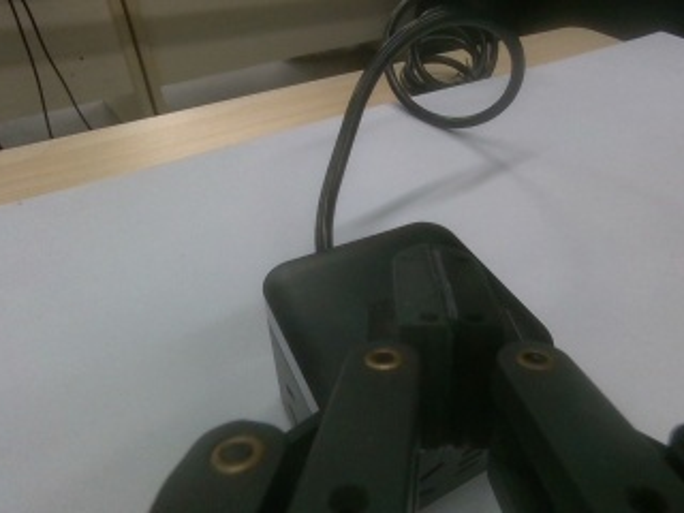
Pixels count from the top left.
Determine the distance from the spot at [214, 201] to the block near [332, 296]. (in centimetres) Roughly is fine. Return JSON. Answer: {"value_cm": 14}
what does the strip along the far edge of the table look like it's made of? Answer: it looks like light-colored wood or a wood-look laminate.
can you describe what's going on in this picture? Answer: a dark robot gripper is reaching down over a boxy black device with slots in its sides, sitting on a white surface. a thick dark cable runs from the back of the device and coils up near the far edge of the table. behind that there are some beige panels and a couple of thin hanging wires.
